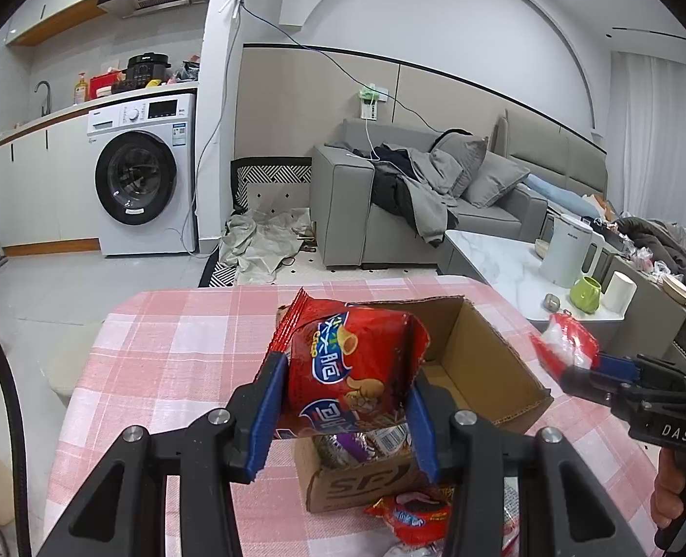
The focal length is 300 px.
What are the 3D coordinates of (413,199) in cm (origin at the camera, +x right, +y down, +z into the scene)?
(32.7, -36.9, 133.6)

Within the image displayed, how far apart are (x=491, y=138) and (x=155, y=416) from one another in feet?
8.489

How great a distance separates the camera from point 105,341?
12.20 inches

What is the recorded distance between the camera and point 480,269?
2.777 ft

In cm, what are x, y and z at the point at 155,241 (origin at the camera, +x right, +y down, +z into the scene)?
(-97.2, -19.6, 133.6)

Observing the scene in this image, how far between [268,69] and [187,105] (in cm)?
72.2

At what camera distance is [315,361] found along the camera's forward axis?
0.104 m

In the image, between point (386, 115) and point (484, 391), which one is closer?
point (484, 391)

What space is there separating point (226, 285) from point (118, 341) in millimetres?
942

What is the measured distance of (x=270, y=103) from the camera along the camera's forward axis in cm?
163.4

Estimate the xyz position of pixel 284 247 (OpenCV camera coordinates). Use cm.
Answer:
(-31.6, -16.9, 160.2)

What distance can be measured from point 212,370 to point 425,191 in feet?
4.393

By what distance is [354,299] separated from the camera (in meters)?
0.469

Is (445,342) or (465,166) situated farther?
(465,166)

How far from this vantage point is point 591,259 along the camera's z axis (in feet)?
2.564

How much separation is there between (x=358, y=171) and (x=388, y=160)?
393mm

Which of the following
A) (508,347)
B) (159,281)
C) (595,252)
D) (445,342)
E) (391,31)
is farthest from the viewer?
(391,31)

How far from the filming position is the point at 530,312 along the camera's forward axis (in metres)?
0.671

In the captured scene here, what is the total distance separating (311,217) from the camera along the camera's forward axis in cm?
187.1

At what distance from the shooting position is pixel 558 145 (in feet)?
6.766

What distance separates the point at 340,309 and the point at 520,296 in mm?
803

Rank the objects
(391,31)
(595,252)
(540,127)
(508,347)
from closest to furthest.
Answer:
1. (508,347)
2. (595,252)
3. (391,31)
4. (540,127)
